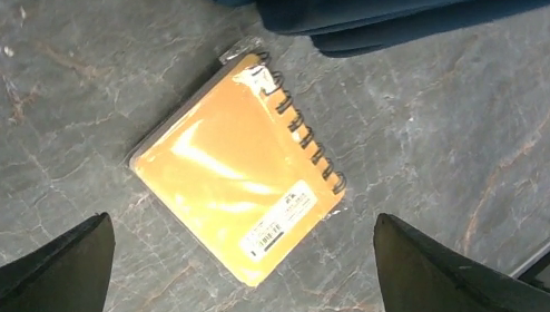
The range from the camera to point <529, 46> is 39.7cm.
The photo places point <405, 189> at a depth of 34.3cm.
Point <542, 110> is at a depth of 43.2cm.
